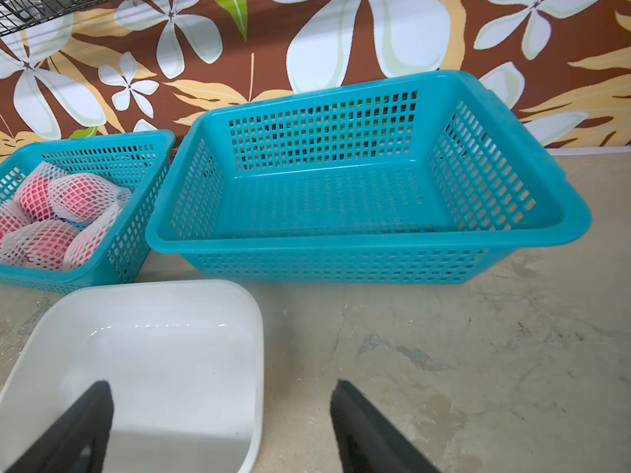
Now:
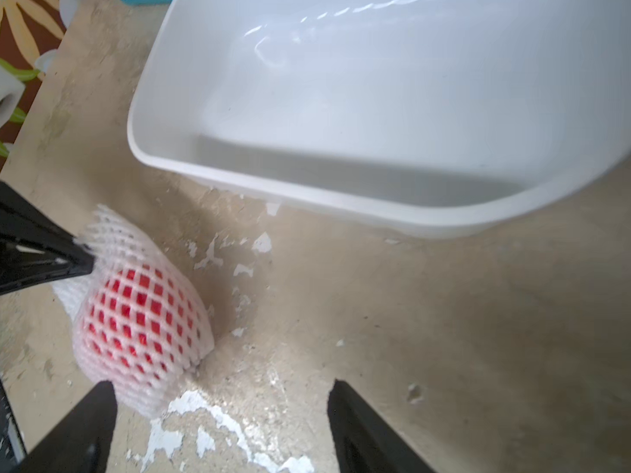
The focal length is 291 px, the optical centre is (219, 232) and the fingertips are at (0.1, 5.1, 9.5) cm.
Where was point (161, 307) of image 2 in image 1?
out of view
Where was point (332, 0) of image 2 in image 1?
[152, 319]
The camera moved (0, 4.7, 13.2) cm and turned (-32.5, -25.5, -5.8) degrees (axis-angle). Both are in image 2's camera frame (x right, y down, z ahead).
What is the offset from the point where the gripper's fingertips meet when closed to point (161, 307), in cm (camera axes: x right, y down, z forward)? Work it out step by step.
Match in image 1: out of view, so can't triangulate
Depth by eye ~ 16.9 cm
Right of the camera ~ -3.4 cm
Down from the camera ~ 4.1 cm
Offset = (right, down, depth) - fingertips = (-3.4, 4.1, 16.9) - (0.1, 5.1, 9.5) = (-3.5, -1.0, 7.4) cm
Between the fingers? no
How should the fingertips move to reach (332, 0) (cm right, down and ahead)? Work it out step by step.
Match in image 1: (152, 319)
Lens distortion: small, but non-square pixels can throw off triangulation
Depth by eye ~ 20.6 cm
Right of the camera ~ 8.0 cm
Down from the camera ~ -15.3 cm
Offset = (right, down, depth) - fingertips = (8.0, -15.3, 20.6) - (0.1, 5.1, 9.5) = (7.9, -20.4, 11.1) cm
Between the fingers? no
